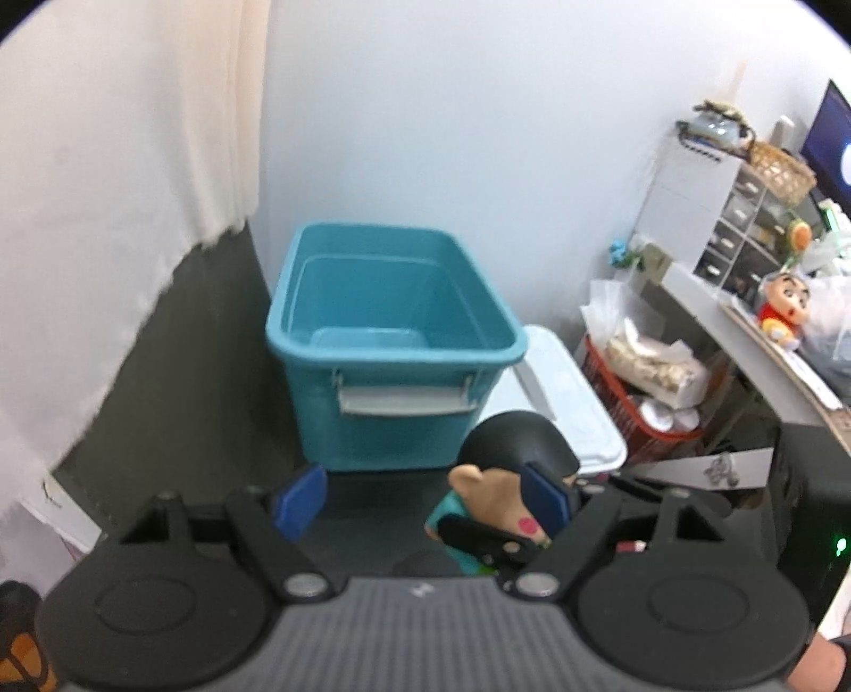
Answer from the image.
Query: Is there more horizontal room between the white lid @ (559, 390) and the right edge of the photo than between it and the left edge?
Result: No
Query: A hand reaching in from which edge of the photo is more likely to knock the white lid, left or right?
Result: Right
